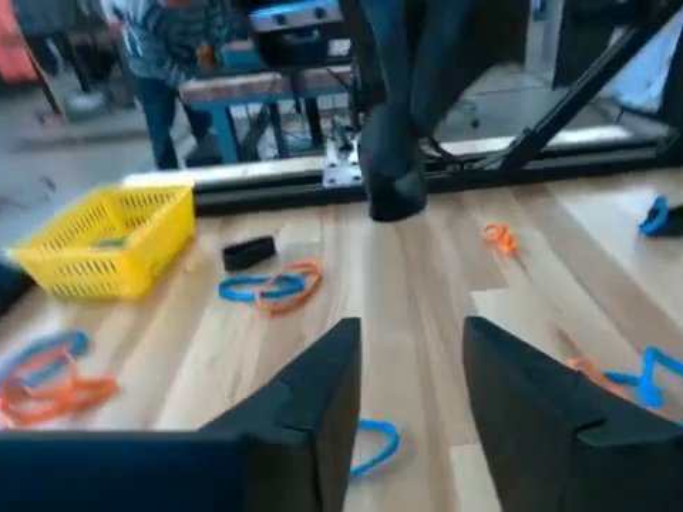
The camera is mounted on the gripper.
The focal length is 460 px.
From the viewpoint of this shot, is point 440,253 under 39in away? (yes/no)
yes
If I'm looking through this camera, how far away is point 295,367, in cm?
approx. 7.8cm
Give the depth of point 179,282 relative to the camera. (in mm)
approx. 446mm
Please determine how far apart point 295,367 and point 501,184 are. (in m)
approx. 0.511m
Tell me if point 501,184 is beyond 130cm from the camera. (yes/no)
no
